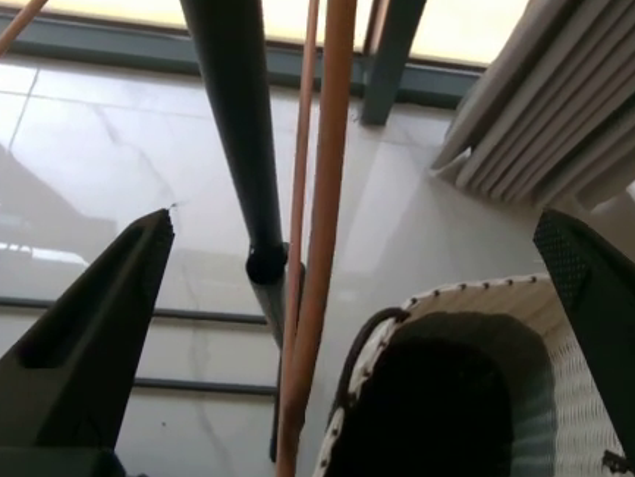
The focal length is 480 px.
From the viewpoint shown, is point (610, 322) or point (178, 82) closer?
point (610, 322)

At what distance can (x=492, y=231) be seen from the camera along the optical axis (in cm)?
104.4

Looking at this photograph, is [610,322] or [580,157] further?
[580,157]

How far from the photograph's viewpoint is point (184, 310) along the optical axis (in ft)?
3.069

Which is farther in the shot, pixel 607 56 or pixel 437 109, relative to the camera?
pixel 437 109

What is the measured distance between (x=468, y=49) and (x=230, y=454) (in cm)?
101.1

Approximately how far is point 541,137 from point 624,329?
80.2cm

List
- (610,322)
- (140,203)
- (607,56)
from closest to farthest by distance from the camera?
(610,322) < (607,56) < (140,203)

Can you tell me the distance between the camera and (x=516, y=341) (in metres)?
0.805

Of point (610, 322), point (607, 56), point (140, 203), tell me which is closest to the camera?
point (610, 322)

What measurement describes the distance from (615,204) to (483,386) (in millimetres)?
536

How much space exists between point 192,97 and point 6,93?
1.298 ft

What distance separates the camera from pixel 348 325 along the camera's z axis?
37.84 inches

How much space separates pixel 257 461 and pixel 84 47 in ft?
3.051

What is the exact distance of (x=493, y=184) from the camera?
3.356 ft

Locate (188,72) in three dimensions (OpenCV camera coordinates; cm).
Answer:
(-27.9, -36.0, 101.5)

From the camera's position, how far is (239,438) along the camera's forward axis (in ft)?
2.996

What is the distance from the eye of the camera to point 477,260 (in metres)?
1.026

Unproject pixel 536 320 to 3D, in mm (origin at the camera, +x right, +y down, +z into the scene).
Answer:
(338, 126, 729)

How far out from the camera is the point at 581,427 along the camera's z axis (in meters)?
0.674

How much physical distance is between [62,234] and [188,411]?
1.416 feet

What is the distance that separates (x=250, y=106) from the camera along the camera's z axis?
201mm

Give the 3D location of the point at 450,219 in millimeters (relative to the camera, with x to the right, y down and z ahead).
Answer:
(291, -42, 1030)
